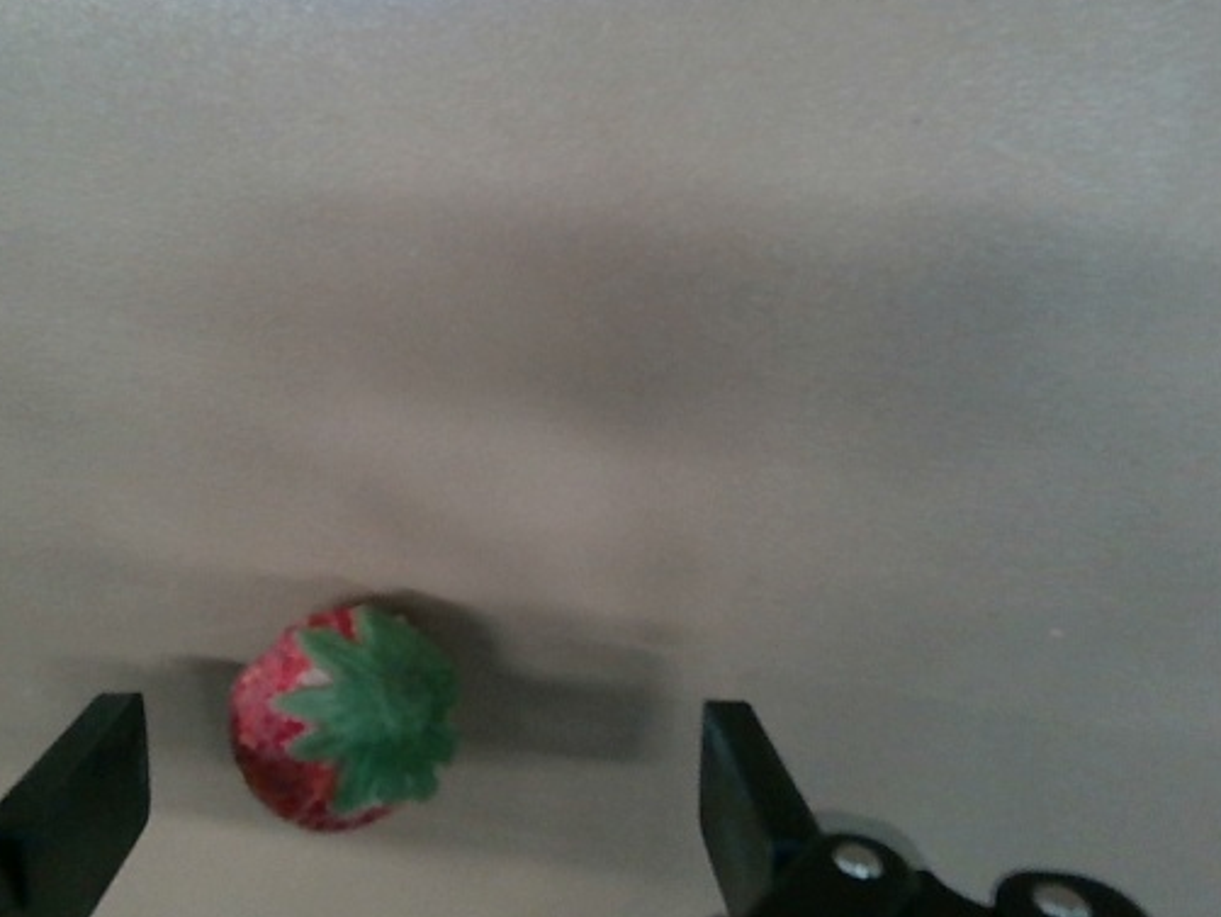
the strawberry located at (x=339, y=730) width (real)	3.4cm
the strawberry located at (x=339, y=730) depth	13.4cm
